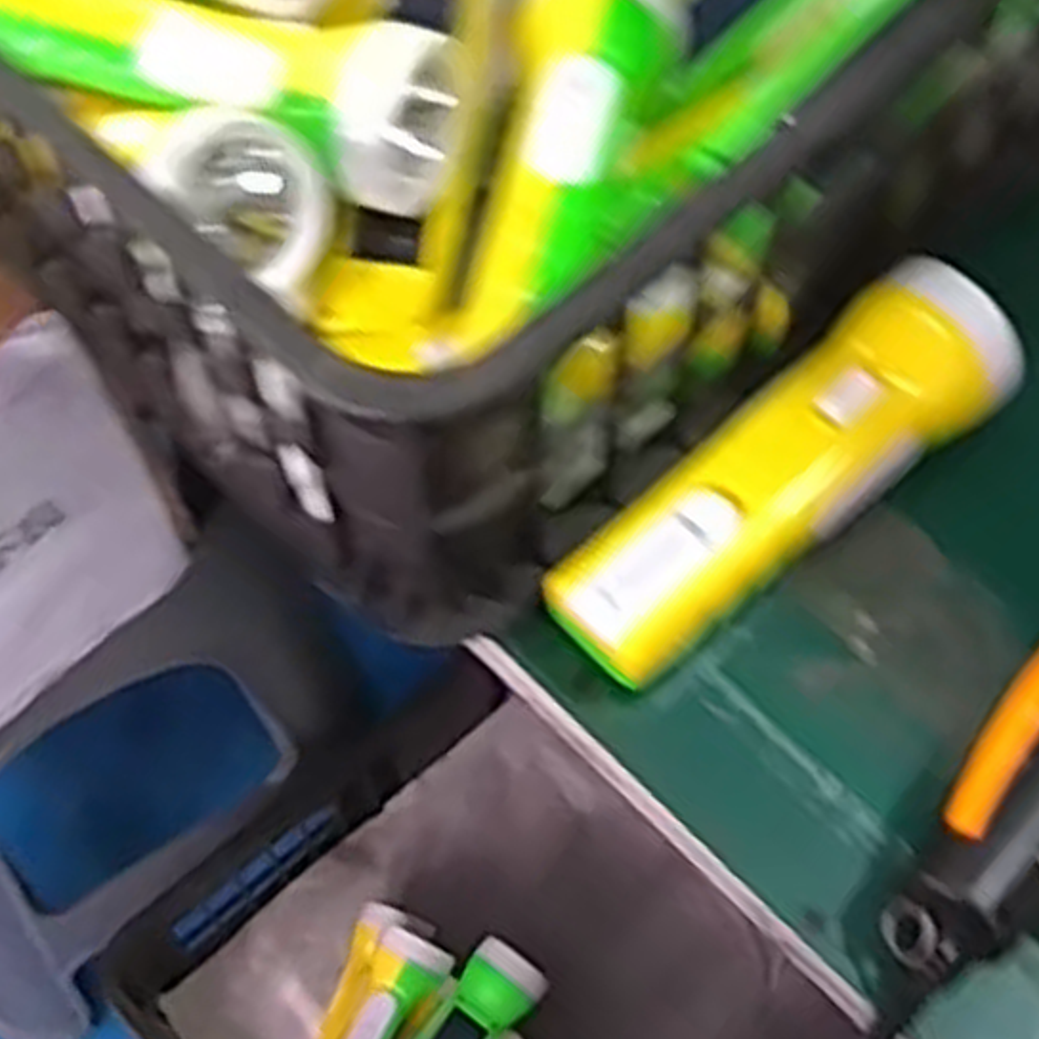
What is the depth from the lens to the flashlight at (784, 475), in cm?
47.7
